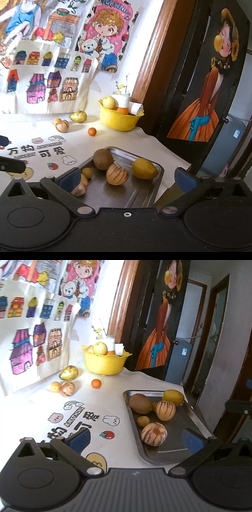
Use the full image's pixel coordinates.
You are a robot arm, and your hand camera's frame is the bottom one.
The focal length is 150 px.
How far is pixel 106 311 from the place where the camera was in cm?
63.6

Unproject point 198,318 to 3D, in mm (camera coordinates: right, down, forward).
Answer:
(1242, -1195, 2080)

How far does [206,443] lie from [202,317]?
2652mm

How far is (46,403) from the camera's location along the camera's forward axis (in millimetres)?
338

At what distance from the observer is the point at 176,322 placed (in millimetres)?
1357

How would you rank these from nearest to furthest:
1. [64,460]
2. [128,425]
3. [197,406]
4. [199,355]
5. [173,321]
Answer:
[64,460] → [128,425] → [173,321] → [197,406] → [199,355]

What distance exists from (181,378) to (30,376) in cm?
206.8

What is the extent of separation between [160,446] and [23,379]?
372 millimetres

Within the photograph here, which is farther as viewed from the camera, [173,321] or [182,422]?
[173,321]

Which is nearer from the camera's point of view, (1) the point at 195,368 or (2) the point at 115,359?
(2) the point at 115,359

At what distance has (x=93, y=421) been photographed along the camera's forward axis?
1.040 feet

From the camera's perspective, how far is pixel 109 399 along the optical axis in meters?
0.42

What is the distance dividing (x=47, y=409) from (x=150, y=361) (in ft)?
3.34

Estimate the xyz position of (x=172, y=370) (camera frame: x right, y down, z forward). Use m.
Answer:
(0.666, -0.233, 1.986)

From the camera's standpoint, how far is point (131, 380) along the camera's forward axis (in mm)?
604

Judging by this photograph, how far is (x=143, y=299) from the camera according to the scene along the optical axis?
31.64 inches

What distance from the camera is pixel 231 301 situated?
107.5 centimetres
